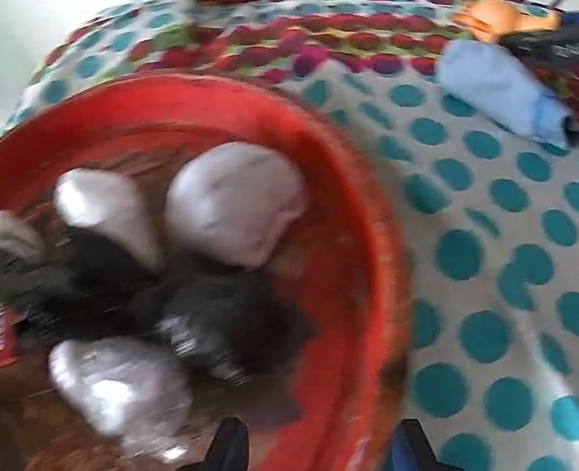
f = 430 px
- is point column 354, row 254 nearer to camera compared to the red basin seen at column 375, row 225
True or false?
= False
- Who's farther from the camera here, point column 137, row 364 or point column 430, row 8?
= point column 430, row 8
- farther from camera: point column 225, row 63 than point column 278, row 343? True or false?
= True
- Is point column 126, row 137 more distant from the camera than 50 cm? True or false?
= False
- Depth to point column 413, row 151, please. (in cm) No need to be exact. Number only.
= 24
